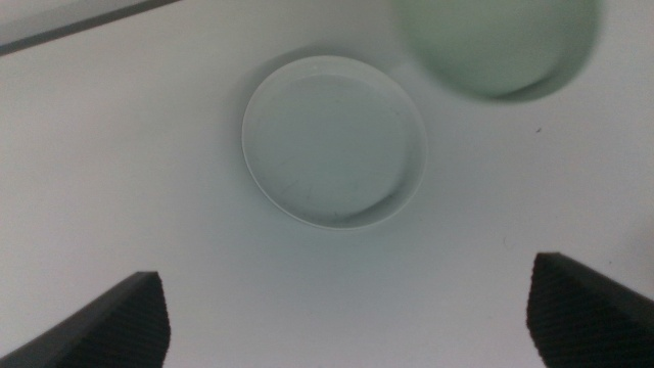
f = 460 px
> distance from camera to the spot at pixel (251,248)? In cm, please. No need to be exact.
42
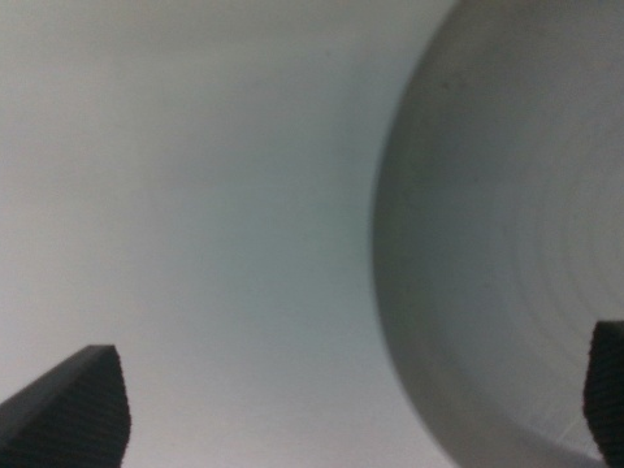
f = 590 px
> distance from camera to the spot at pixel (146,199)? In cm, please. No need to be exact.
16
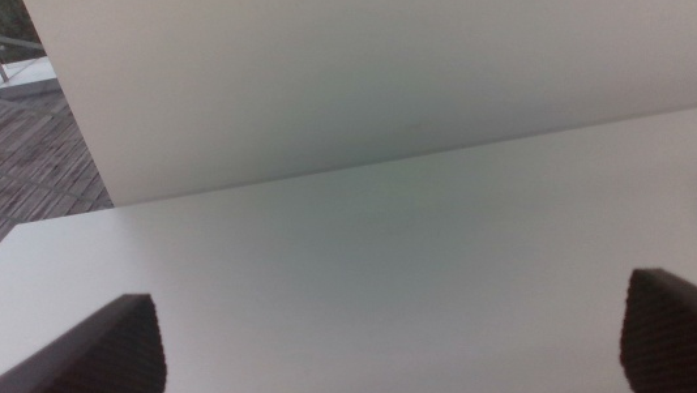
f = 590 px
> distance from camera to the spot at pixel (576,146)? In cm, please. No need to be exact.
55
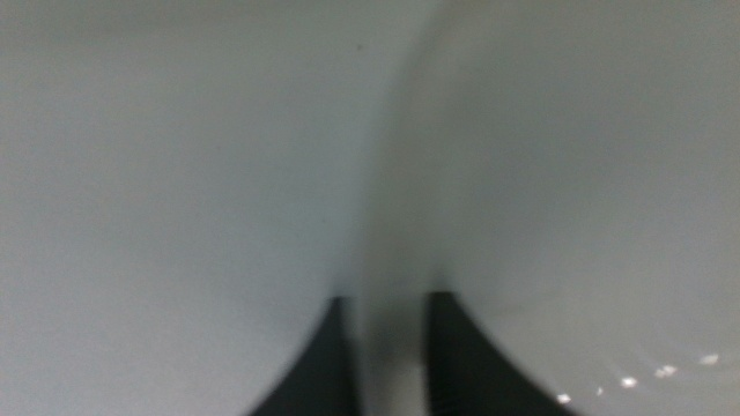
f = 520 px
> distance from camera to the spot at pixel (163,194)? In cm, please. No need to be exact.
11
